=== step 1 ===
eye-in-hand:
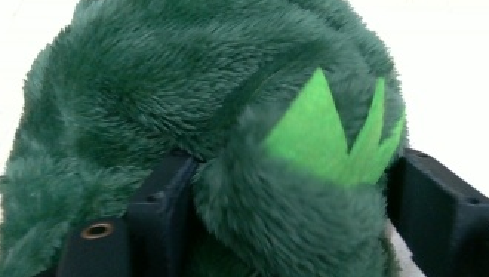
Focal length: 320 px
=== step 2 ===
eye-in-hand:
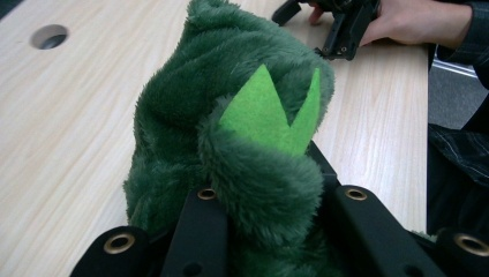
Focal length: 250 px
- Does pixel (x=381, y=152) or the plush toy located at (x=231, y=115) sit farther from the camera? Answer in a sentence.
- Of pixel (x=381, y=152) and the plush toy located at (x=231, y=115), the one sitting further away is pixel (x=381, y=152).
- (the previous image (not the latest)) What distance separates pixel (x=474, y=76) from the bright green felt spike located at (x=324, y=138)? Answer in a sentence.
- Between pixel (x=474, y=76) and the bright green felt spike located at (x=324, y=138), the distance is 3.5 inches.
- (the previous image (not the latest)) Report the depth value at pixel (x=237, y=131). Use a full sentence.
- The distance between the camera and pixel (x=237, y=131) comes out to 3.1 inches.
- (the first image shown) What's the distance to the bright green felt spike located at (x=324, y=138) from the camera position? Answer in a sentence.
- The bright green felt spike located at (x=324, y=138) lies at roughly 2.9 inches from the camera.
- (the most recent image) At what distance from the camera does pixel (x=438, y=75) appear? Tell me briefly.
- The camera sees pixel (x=438, y=75) at a depth of 47.0 inches.
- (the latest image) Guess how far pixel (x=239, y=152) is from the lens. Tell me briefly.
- Measured from the camera, pixel (x=239, y=152) is 2.9 inches away.
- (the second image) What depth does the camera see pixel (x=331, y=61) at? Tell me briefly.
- The z-distance from the camera to pixel (x=331, y=61) is 13.6 inches.
